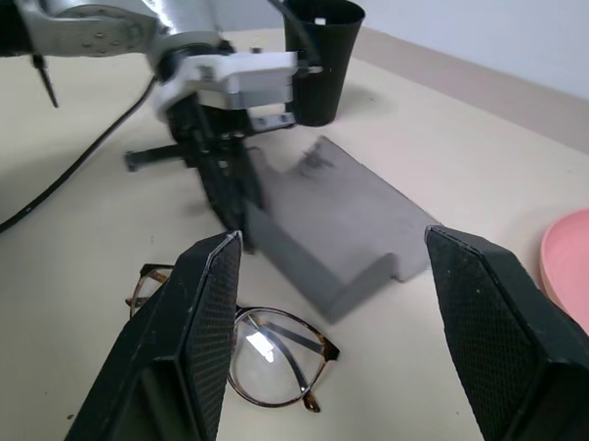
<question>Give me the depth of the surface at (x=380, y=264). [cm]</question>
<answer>23.1 cm</answer>
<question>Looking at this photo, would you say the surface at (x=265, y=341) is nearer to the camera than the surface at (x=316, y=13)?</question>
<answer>yes</answer>
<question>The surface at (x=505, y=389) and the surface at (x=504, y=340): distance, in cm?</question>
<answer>0.8 cm</answer>
